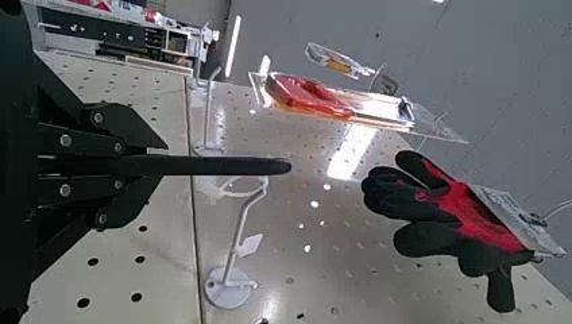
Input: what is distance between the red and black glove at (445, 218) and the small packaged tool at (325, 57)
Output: approx. 0.340 metres
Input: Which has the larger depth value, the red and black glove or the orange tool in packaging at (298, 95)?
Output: the orange tool in packaging
